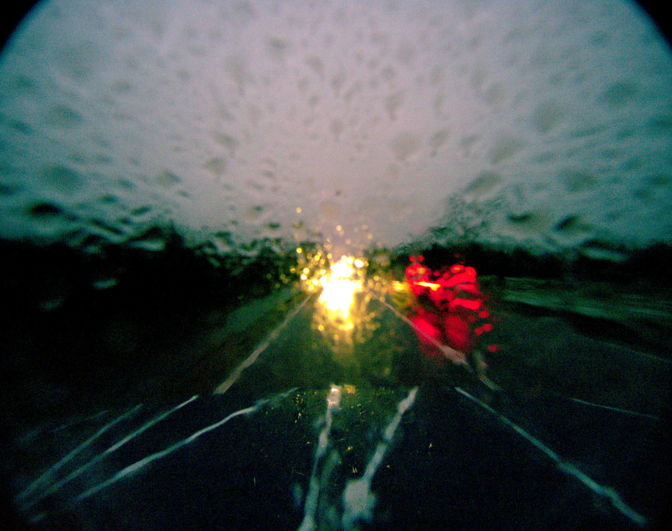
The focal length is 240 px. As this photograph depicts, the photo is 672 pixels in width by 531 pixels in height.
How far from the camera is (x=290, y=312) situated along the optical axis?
9.40 m

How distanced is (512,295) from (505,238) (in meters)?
8.80

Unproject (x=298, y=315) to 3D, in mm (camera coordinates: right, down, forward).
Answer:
(-1368, 1675, 8266)

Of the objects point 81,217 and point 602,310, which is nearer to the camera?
point 81,217

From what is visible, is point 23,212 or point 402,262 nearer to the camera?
point 23,212

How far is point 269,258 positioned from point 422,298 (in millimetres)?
18454

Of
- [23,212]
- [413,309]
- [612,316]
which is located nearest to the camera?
[23,212]

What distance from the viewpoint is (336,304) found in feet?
34.3

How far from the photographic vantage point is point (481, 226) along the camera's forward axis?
2527 cm

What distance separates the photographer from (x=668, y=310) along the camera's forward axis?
12778mm

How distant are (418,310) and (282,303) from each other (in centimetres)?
690

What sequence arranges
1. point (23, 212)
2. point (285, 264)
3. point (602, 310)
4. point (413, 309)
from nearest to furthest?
point (23, 212) < point (413, 309) < point (602, 310) < point (285, 264)

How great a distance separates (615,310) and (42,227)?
77.1 ft

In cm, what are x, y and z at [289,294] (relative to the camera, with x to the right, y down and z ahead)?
(-325, 182, 1620)

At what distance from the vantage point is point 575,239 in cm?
4019

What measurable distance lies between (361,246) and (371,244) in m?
3.46

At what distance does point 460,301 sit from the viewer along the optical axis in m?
7.00

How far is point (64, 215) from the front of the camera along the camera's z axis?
538 cm

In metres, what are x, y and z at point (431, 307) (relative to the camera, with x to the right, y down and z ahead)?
(3.14, 1.31, 7.92)

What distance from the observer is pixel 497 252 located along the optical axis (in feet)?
79.0

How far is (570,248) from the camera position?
4247 centimetres

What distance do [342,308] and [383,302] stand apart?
7.50ft
